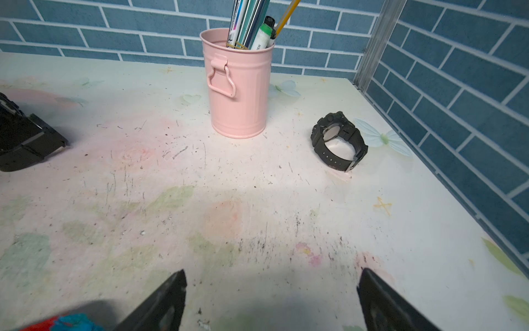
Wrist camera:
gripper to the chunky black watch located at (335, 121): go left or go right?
right
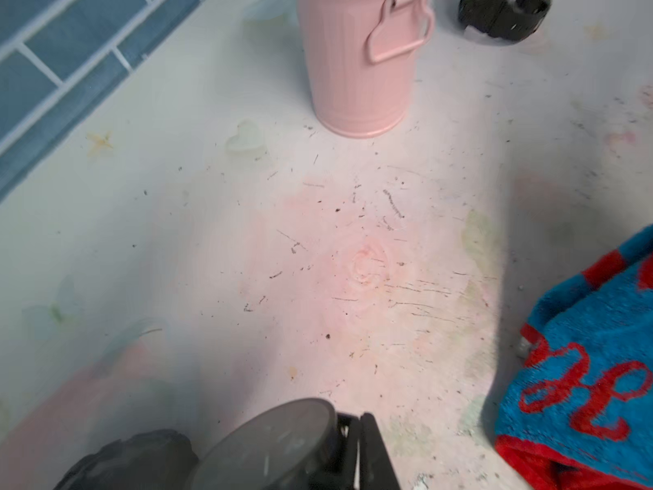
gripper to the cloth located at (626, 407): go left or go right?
right
